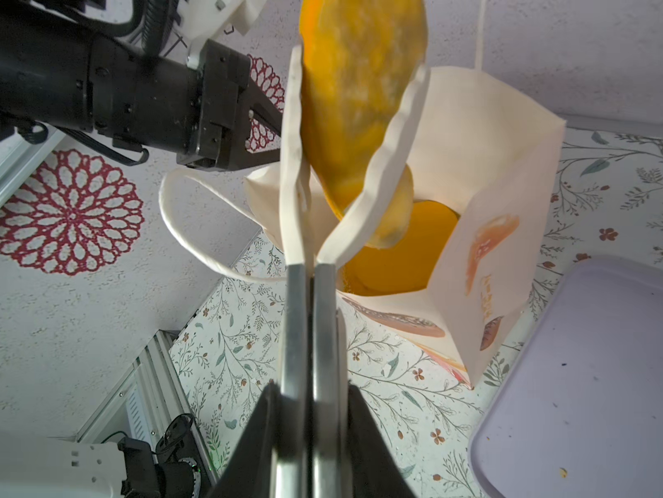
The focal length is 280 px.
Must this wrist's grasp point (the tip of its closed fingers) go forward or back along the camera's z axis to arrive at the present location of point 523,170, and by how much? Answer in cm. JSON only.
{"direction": "forward", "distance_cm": 6.3}

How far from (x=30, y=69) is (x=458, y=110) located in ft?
0.87

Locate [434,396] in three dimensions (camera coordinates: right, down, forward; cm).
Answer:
(12.3, 16.7, 35.2)

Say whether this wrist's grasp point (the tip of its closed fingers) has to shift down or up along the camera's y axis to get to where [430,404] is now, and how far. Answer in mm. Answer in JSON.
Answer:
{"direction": "down", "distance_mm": 127}

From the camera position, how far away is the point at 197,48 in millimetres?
179

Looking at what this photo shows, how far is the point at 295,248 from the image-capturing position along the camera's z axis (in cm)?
10.1

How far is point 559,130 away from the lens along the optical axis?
0.491 feet

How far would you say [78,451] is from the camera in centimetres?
28.1

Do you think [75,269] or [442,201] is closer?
[442,201]

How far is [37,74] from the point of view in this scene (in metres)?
0.13

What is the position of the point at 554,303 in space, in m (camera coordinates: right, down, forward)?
(0.255, 0.058, 0.340)

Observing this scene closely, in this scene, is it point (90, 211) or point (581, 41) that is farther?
point (90, 211)

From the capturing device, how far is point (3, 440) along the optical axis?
8.95 inches

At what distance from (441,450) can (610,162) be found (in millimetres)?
401

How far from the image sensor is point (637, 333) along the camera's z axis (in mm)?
303

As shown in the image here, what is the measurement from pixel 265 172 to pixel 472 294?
0.638 feet

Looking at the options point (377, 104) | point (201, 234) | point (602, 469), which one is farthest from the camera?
point (201, 234)

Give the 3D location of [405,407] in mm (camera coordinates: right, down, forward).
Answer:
(91, 185, 359)

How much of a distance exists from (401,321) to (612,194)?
1.216 feet

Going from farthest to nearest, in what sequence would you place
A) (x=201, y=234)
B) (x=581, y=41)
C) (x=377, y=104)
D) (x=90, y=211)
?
(x=201, y=234) → (x=90, y=211) → (x=581, y=41) → (x=377, y=104)

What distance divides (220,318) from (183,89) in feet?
1.55

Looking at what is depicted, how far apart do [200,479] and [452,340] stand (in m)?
0.44

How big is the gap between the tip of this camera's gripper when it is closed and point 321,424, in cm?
2.1

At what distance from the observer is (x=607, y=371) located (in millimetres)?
300

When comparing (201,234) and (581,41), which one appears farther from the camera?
(201,234)

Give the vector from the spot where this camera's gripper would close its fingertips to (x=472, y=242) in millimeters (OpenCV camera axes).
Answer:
(91, -52, 77)

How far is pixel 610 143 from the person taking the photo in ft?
1.30
